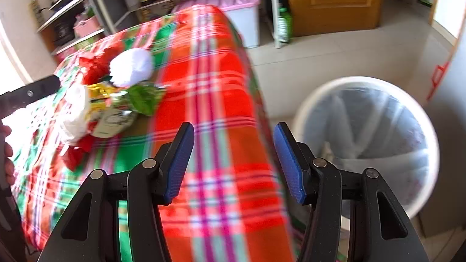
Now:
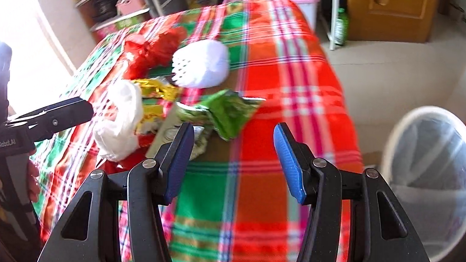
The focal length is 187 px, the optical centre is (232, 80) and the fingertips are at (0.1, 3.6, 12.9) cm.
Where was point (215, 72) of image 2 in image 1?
[141, 72]
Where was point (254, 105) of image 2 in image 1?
[163, 89]
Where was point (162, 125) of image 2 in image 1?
[104, 114]
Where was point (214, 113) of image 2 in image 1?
[131, 96]
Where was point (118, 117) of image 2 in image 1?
[73, 110]
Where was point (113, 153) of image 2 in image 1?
[71, 136]
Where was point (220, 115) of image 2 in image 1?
[135, 97]
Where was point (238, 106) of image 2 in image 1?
[150, 92]
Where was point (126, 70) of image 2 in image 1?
[82, 81]
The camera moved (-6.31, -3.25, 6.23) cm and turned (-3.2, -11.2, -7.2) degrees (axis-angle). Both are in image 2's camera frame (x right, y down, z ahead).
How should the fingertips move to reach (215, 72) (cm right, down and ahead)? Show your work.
Same point in image 1: (141, 72)
Lens distortion: too large to triangulate
Depth by eye ≈ 21.0 cm
Right of the camera = (x - centre x) * depth / focal length = (215 - 232) * 21.0 / 187 = -1.9 cm
Down from the camera = (y - centre y) * depth / focal length = (72 - 80) * 21.0 / 187 = -0.9 cm
From the fingertips = (right, down, depth) - fingertips = (-1.9, -0.9, 21.0) - (0.1, 3.6, 12.9) = (-2.0, -4.5, 8.1) cm
Is that point where the fingertips would close? no
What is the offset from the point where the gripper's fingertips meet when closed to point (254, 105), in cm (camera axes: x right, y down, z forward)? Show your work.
Same point in image 1: (163, 89)
Lens distortion: too large to triangulate
Depth by eye ≈ 17.6 cm
Right of the camera = (x - centre x) * depth / focal length = (254 - 232) * 17.6 / 187 = 2.1 cm
Down from the camera = (y - centre y) * depth / focal length = (105 - 80) * 17.6 / 187 = 2.4 cm
From the fingertips = (right, down, depth) - fingertips = (2.1, 2.4, 17.6) - (0.1, 3.6, 12.9) = (2.0, -1.2, 4.7) cm
Is that point where the fingertips would close? no
